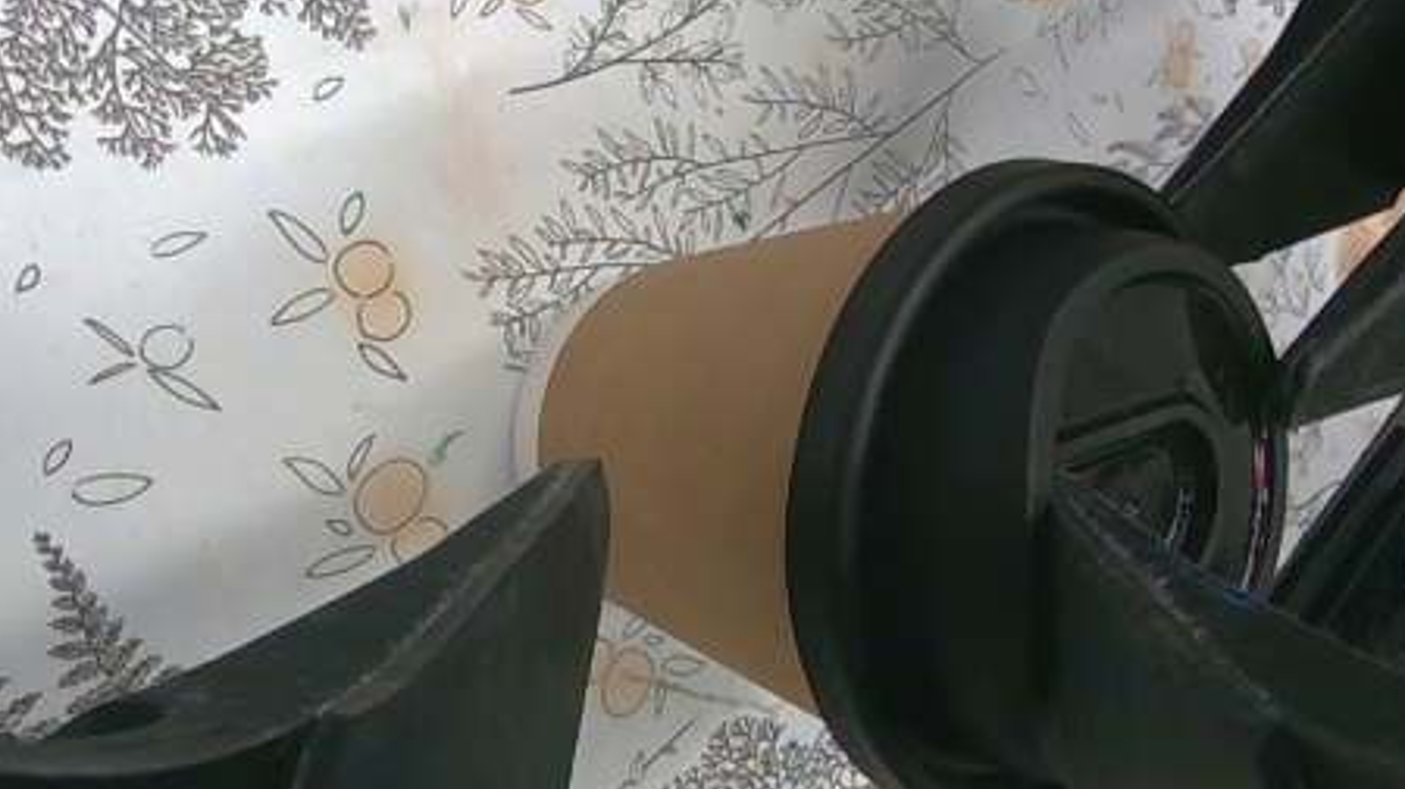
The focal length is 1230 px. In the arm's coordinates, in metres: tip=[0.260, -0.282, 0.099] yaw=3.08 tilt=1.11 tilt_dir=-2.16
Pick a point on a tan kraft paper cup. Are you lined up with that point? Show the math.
Tan kraft paper cup: at (677, 377)
Where the gripper would land if lowered straight down: (812, 498)
Gap right in the image ≈ 0.003 m
Gap up in the image ≈ 0.014 m
Image right, in the arm's axes = (cos(yaw), sin(yaw)) = (cos(3.08), sin(3.08)) = (-0.998, 0.062)
Image up, in the arm's axes = (-sin(yaw), cos(yaw)) = (-0.062, -0.998)
Move = gap right × image right + gap up × image up = 0.003 × (-0.998, 0.062) + 0.014 × (-0.062, -0.998) = (-0.004, -0.014) m
New position = tip + move = (0.260, -0.282) + (-0.004, -0.014) = (0.256, -0.296) m
Distance to move = √((-0.004)² + (-0.014)²) = 0.015 m
Lined up (within 0.02 m)? 0.015 < 0.02, so yes
